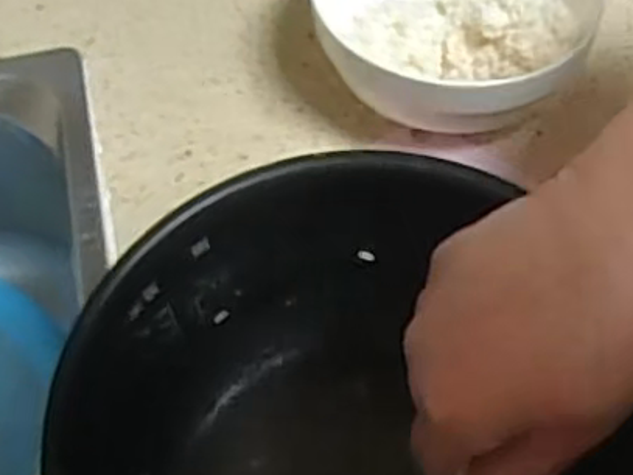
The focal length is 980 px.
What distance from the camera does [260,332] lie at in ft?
1.450

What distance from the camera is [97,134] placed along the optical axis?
0.534 metres

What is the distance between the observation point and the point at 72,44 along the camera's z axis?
567 millimetres

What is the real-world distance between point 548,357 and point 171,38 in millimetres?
358

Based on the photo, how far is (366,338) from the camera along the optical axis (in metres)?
0.446

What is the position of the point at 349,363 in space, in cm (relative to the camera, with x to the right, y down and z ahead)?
(1.5, 5.5, 44.7)

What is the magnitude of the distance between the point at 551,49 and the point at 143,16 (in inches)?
9.56

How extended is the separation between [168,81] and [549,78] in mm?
216

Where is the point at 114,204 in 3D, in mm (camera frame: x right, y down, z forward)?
(-103, -18, 508)

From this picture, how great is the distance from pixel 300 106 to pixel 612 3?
0.209 meters

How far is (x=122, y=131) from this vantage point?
0.533m

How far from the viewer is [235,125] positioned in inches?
21.16

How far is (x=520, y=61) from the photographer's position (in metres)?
0.498

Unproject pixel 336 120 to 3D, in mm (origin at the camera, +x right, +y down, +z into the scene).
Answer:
(11, -65, 537)

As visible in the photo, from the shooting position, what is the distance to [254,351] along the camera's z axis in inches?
17.36

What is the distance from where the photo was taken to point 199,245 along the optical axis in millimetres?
384
